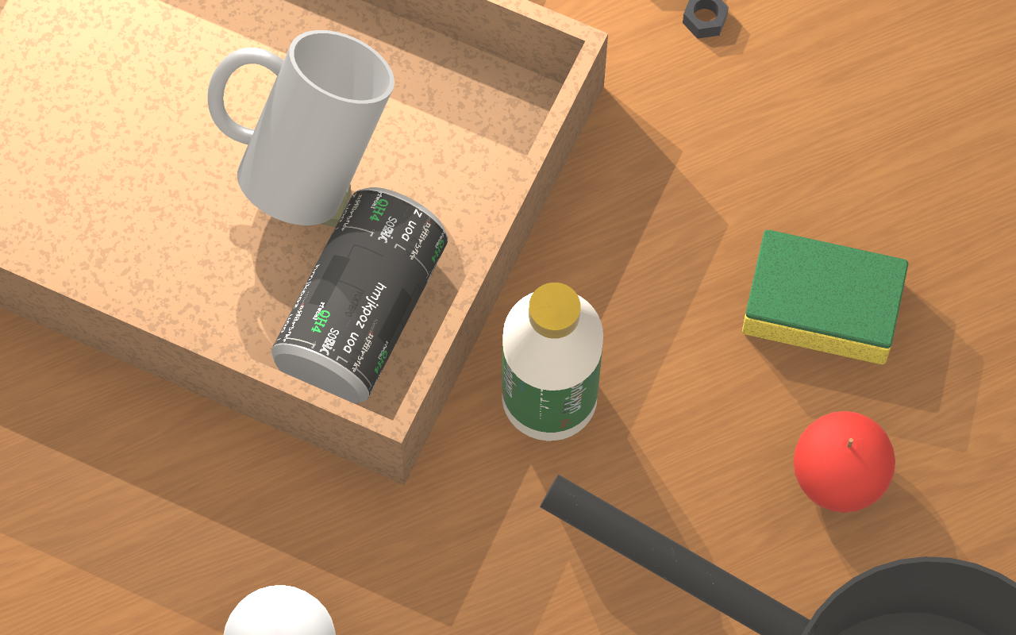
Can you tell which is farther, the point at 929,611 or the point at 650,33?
the point at 650,33

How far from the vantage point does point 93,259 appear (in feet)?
6.697

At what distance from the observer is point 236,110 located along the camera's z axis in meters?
2.081

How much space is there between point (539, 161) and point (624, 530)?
260 millimetres

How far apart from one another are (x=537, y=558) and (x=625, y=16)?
37.5 centimetres

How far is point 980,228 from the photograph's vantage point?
205.8cm

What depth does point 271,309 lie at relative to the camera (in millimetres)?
2030

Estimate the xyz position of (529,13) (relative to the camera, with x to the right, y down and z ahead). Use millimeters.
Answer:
(14, -190, 2029)

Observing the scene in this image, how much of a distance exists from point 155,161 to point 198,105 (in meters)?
0.048

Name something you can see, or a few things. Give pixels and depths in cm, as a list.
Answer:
- sponge [825, 297]: 200.2 cm
- mug [306, 123]: 195.4 cm

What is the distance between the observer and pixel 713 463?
1996 millimetres

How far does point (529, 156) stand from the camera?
199.1 centimetres

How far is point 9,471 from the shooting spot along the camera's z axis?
6.530 feet

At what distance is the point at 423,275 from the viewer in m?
1.992

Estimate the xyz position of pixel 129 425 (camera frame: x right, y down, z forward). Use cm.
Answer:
(-23.4, 6.6, 200.3)

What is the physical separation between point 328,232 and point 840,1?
37.0 centimetres
